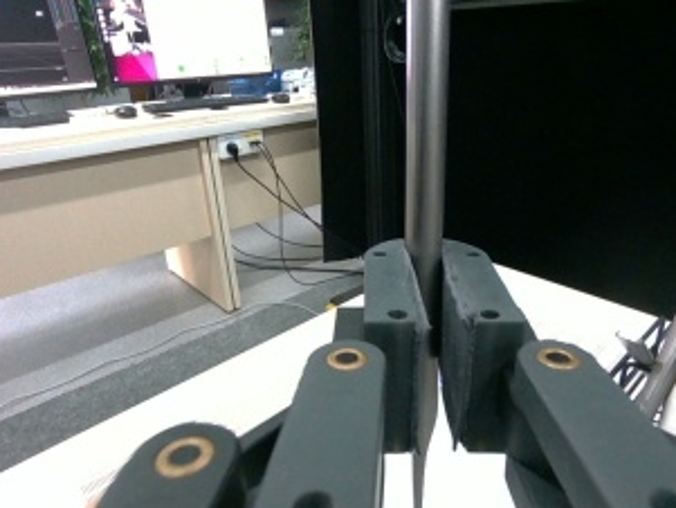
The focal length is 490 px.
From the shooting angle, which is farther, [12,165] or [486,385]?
[12,165]

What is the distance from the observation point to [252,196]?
182.6 cm

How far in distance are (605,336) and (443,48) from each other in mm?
506

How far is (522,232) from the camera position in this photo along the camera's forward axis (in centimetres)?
138.0

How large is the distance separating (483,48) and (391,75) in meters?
0.307

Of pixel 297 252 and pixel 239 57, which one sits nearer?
pixel 239 57

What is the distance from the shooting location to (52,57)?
1.709 meters

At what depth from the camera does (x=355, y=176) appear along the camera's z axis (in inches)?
67.16

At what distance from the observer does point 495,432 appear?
8.2 cm

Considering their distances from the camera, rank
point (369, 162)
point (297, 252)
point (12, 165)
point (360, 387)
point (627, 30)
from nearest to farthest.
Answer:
point (360, 387) → point (627, 30) → point (12, 165) → point (369, 162) → point (297, 252)

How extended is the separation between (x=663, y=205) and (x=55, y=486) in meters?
1.217

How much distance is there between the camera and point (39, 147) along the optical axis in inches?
54.19

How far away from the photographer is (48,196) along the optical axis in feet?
4.726

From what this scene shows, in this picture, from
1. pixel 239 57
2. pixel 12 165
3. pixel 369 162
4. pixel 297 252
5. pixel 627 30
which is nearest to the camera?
pixel 627 30

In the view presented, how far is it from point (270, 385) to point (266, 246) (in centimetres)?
198.3

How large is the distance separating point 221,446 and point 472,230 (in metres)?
1.527

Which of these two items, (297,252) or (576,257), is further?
(297,252)

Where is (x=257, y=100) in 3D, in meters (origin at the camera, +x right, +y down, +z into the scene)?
(-0.306, -0.594, 1.907)

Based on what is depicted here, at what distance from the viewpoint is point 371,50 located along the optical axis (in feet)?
4.854

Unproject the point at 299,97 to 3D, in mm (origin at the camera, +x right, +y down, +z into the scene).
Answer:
(-144, -612, 1923)

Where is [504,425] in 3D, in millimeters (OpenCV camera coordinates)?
(28, 29, 80)

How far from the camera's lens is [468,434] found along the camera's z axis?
8.2cm

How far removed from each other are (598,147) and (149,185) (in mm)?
1320
